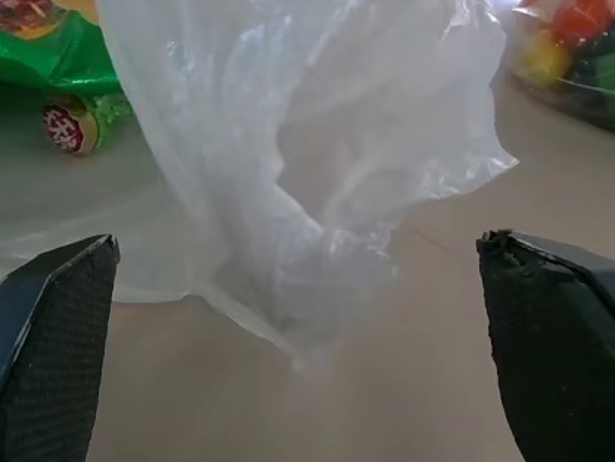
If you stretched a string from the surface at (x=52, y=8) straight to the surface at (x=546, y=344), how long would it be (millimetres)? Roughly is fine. 166 mm
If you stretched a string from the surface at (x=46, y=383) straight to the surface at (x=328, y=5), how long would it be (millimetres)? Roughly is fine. 87 mm
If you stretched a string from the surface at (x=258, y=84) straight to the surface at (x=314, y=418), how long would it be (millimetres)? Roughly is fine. 78 mm
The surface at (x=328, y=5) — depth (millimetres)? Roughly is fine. 115 mm
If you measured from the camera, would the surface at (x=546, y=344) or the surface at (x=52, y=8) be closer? The surface at (x=546, y=344)
